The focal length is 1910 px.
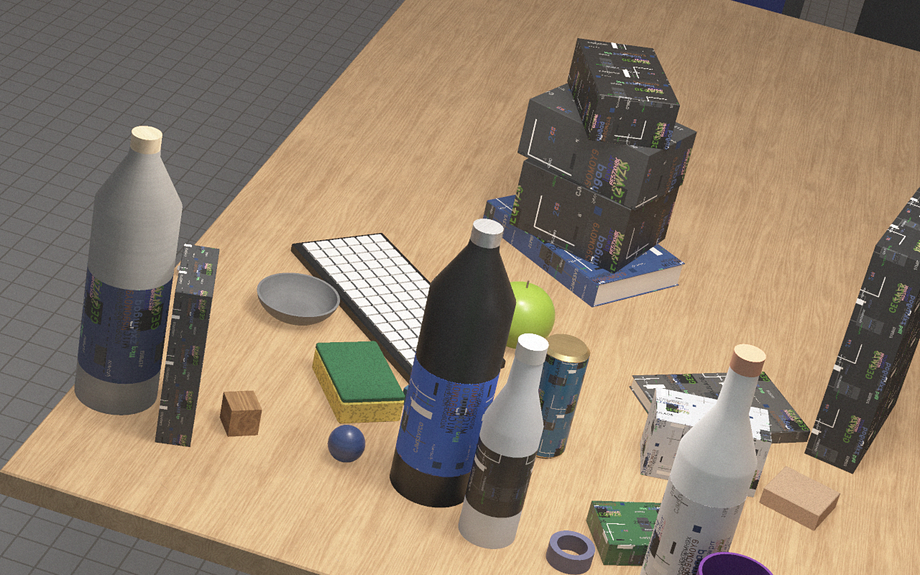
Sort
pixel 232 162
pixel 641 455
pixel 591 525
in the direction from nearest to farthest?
pixel 591 525 → pixel 641 455 → pixel 232 162

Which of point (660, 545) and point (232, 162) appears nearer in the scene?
point (660, 545)

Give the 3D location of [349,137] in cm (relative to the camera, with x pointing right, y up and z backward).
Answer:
(-15.5, 21.0, -267.7)

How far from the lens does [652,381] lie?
2236 mm

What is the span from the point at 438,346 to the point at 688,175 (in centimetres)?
99.3

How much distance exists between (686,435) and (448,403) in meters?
0.246

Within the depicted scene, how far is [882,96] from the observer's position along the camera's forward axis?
10.477ft

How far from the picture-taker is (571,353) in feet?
6.647

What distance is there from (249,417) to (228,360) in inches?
5.71

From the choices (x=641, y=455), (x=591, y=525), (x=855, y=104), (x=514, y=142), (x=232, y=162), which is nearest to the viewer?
(x=591, y=525)

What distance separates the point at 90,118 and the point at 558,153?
1.753 metres

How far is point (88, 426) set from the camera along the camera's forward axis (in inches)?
77.87

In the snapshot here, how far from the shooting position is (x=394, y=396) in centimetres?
207.3

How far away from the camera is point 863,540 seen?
2.068 m

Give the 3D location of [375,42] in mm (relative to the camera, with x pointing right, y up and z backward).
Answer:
(-132, 383, -2982)

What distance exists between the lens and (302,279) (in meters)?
2.272

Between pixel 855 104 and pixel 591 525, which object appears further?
pixel 855 104

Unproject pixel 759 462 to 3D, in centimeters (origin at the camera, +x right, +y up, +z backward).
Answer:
(32.5, -19.0, -207.4)

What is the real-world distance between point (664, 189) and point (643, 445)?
1.387 feet

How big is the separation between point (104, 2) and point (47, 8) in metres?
0.147

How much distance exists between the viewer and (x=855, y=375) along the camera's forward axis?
6.978 feet

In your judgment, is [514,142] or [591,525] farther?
[514,142]

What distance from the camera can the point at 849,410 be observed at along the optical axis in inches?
84.50
